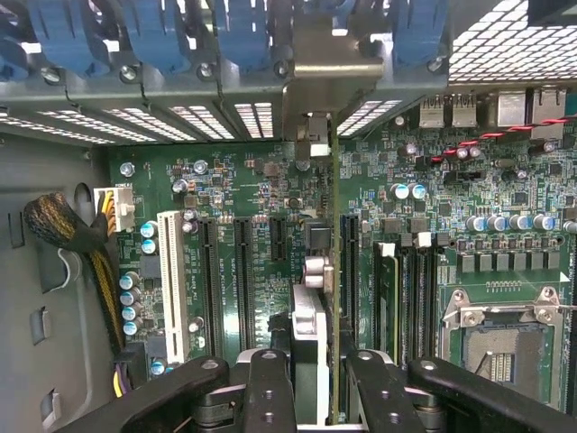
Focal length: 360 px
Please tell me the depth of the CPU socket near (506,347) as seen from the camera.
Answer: Roughly 21.6 centimeters.
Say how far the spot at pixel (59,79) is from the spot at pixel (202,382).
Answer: Roughly 8.8 centimeters.
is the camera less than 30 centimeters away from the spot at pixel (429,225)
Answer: Yes.
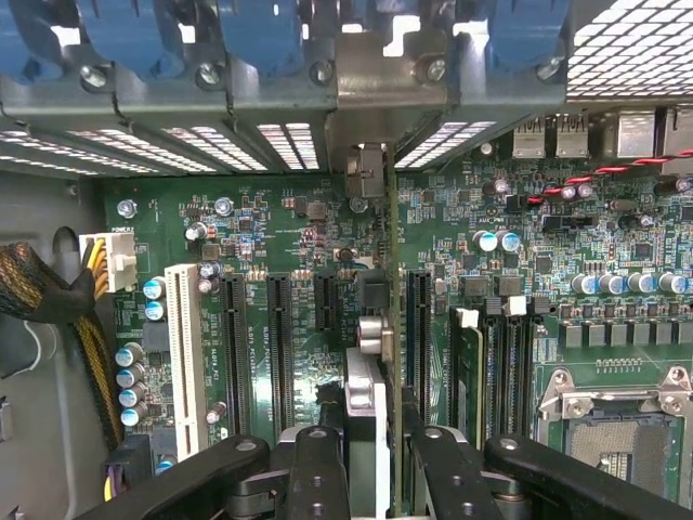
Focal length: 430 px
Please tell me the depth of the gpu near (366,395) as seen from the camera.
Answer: Roughly 12.8 centimeters.
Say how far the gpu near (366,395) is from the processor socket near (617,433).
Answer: Roughly 14.6 centimeters.
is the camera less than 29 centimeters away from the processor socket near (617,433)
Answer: Yes.
